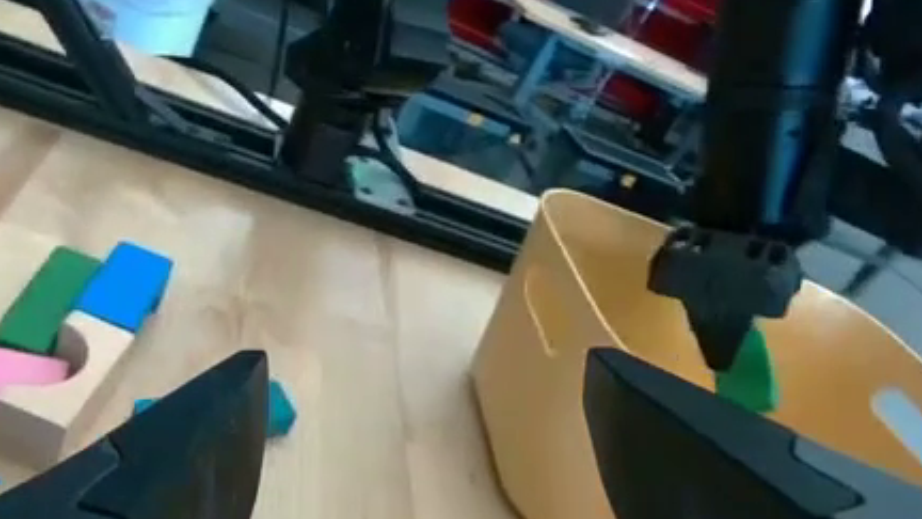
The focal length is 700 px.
Suppose someone pokes the blue block at column 126, row 287 so it slides right in the picture; does it go away from the centre or toward the centre of the frame?
A) away from the centre
B) toward the centre
B
Sorting detections by x ascending, would the green block at column 37, row 315 come before or after an object sitting exactly at the image centre?
A) before
B) after
A
